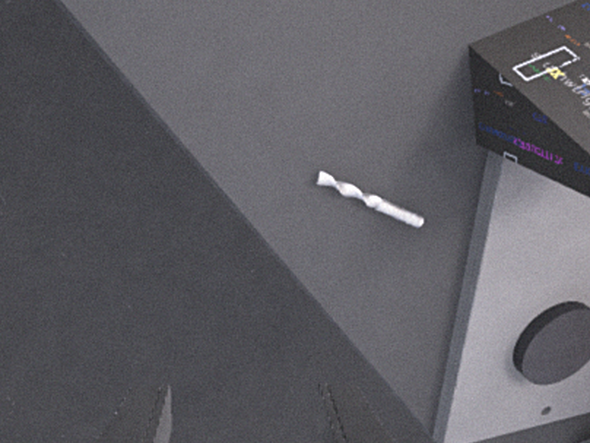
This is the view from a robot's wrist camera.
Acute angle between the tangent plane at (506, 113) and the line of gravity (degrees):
0
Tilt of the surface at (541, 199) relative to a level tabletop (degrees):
0
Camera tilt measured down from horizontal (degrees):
58
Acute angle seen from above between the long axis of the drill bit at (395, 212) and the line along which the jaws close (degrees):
28
